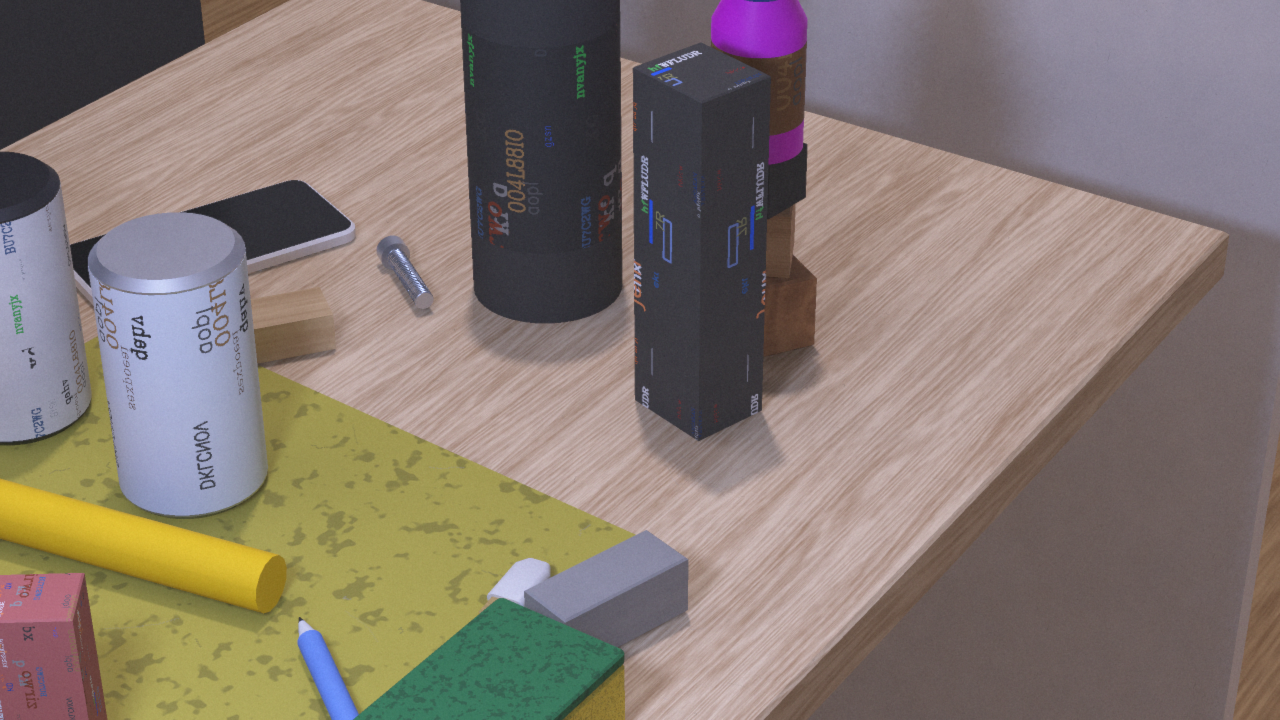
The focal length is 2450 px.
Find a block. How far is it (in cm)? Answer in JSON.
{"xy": [617, 590], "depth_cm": 98.9}
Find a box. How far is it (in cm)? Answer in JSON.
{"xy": [700, 237], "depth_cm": 107.2}
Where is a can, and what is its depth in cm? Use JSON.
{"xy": [179, 363], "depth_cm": 103.2}
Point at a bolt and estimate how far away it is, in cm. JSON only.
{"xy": [404, 269], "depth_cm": 124.2}
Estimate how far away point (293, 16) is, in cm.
153.2
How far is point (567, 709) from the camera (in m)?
0.919
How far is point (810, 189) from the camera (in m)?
1.337
